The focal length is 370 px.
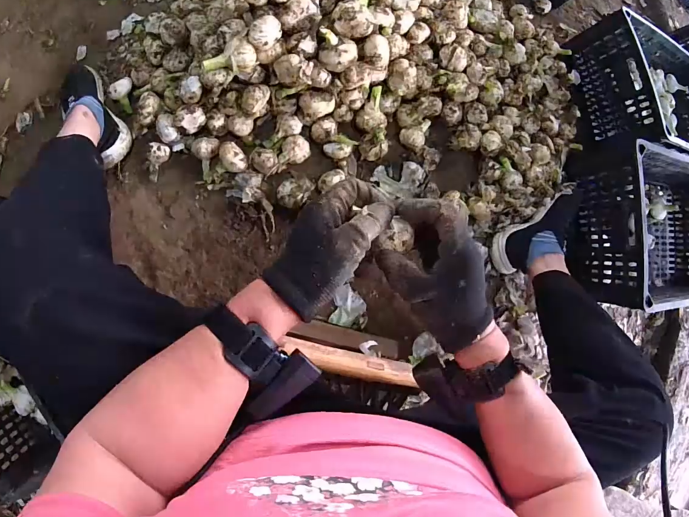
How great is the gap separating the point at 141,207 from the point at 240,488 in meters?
0.52

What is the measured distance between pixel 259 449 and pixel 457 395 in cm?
19.5

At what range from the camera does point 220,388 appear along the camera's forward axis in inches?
10.18

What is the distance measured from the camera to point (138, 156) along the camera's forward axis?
1.805 ft

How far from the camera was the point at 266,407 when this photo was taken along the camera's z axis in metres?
0.30

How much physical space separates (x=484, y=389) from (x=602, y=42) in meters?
0.76

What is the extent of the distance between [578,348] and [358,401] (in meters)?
0.31

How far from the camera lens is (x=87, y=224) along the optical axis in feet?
1.16

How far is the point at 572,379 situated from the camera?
0.40 metres

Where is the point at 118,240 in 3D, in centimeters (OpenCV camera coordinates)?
(-39.0, -3.5, 55.9)

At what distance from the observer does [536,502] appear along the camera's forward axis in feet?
0.84

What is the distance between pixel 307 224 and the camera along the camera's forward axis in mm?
294

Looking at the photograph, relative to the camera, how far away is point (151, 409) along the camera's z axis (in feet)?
0.78

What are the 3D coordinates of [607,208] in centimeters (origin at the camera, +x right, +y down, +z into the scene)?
(50.2, -10.3, 58.3)

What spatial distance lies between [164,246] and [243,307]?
1.223ft

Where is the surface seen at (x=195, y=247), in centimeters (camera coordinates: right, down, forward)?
(-24.6, -1.9, 58.2)

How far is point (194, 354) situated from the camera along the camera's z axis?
0.845ft
